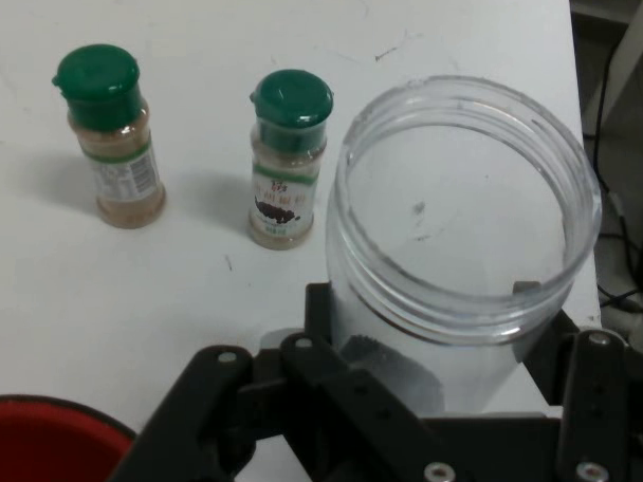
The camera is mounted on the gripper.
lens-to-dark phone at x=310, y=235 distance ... Dark phone not visible.
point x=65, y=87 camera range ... 0.287 m.
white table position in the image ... x=194, y=295
